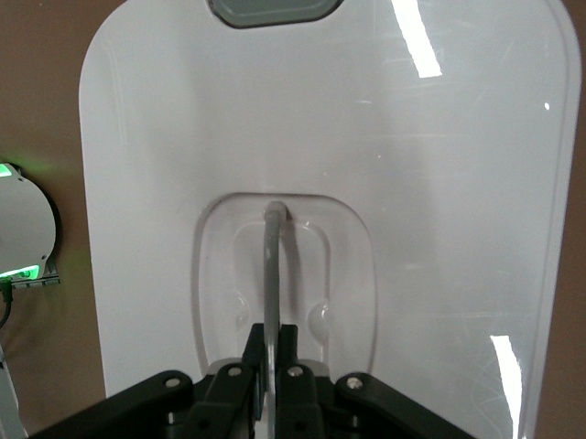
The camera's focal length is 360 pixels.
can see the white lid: yes
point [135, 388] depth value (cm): 10.6
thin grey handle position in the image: [272, 274]
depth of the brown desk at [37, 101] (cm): 51.2
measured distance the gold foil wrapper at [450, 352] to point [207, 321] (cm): no gold foil wrapper in this image
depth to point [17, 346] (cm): 62.8
